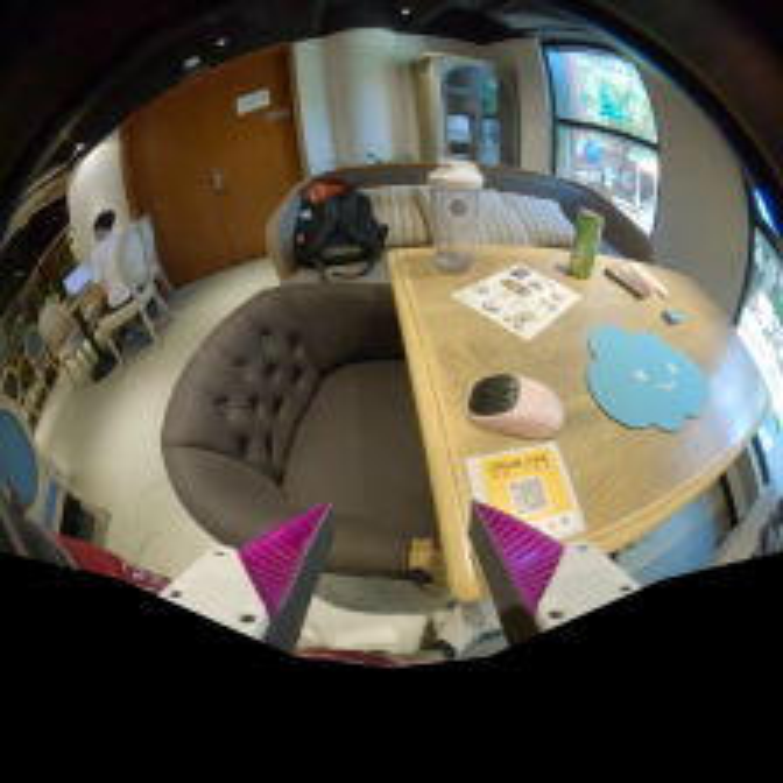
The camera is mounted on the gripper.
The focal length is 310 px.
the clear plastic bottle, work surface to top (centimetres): 20
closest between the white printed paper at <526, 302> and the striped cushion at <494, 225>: white printed paper
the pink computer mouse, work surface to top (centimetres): 4
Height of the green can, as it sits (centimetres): 14
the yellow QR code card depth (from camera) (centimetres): 26
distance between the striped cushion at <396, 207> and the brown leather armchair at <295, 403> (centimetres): 108
